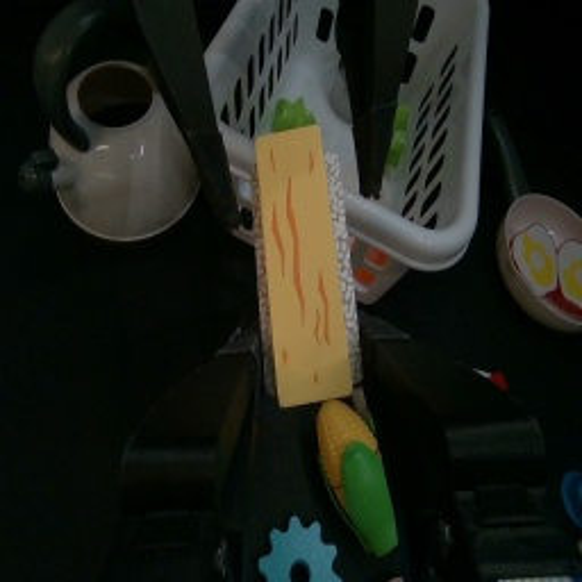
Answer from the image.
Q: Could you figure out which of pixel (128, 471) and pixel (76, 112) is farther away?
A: pixel (76, 112)
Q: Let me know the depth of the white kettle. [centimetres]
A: roughly 23.3cm
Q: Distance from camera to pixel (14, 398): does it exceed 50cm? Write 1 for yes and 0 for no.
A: 0
